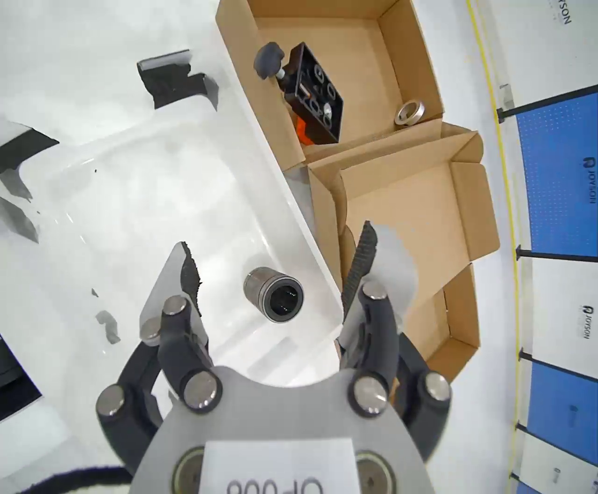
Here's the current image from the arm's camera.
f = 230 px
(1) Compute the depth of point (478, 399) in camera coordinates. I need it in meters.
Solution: 1.918 meters
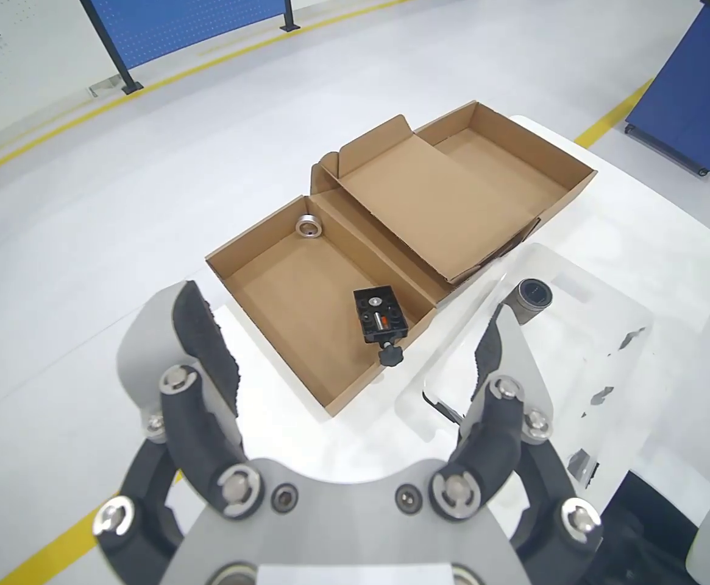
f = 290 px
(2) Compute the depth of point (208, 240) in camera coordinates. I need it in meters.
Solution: 1.322 meters
